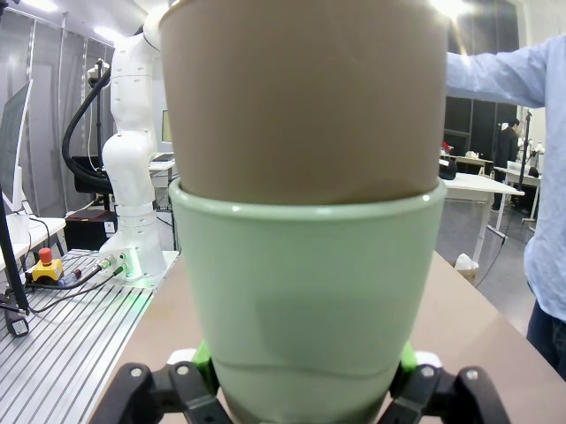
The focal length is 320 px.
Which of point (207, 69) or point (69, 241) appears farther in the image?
point (69, 241)

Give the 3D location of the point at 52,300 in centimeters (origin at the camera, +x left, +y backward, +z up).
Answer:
(59.9, -65.2, -20.3)

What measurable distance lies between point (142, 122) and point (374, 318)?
2.572 ft

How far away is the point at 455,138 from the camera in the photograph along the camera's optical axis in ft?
19.437

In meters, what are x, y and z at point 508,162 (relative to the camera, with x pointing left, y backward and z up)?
(-2.947, -3.346, 0.781)

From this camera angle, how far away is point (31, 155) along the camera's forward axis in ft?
9.849

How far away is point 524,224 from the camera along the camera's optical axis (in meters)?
4.058

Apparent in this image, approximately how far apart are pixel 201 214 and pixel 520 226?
5361 millimetres

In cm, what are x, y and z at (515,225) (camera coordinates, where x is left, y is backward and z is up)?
(-359.5, -398.7, -4.5)

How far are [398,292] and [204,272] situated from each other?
0.047 metres

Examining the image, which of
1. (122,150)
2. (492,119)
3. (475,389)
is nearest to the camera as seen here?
(475,389)

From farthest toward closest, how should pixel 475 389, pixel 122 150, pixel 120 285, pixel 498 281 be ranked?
pixel 498 281, pixel 120 285, pixel 122 150, pixel 475 389

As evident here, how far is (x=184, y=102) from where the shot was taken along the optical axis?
6.3cm

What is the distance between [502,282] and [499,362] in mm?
2662

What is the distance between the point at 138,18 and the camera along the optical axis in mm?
3471

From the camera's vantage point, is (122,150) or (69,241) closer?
(122,150)

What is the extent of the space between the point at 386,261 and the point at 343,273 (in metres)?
0.010

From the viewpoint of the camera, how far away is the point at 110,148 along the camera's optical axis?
25.31 inches

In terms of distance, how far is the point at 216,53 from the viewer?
0.054 meters

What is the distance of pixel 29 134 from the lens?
2898 mm

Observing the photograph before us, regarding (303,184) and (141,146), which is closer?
(303,184)

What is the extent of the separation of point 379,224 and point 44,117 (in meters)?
4.640

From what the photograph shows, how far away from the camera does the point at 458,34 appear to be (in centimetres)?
508.0
